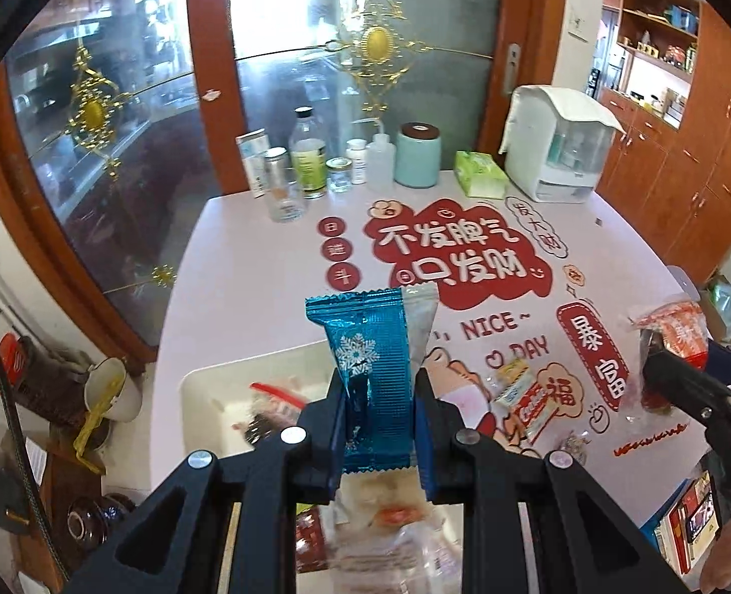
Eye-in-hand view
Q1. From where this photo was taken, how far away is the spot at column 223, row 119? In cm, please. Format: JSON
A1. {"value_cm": 52.1}

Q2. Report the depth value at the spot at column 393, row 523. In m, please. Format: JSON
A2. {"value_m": 0.232}

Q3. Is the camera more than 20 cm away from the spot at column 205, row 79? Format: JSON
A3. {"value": true}

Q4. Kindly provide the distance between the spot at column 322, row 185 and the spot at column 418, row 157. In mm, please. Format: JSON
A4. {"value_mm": 213}

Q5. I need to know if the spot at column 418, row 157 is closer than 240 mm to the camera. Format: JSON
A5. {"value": false}

